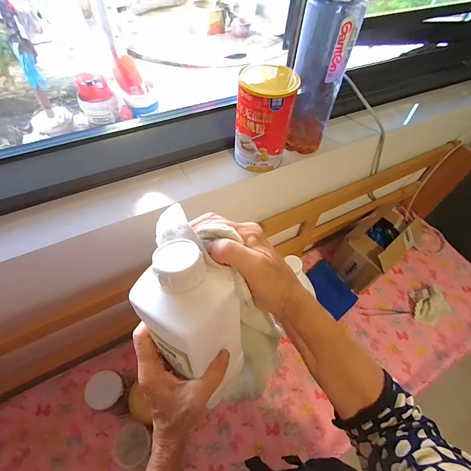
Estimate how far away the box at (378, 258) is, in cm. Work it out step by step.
Edges: (348, 286), (422, 219)
True size ≈ 31.3 cm
Apparent size = √((422 - 348)² + (286 - 219)²) = 100 px
Focal length ≈ 280 px
Distance = focal length · true size / apparent size = 280 · 31.3 / 100 = 87.6 cm
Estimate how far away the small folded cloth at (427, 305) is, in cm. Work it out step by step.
Edges: (418, 288), (436, 323)
True size ≈ 12.1 cm
Apparent size = √((436 - 418)² + (323 - 288)²) = 39 px
Distance = focal length · true size / apparent size = 280 · 12.1 / 39 = 86.9 cm
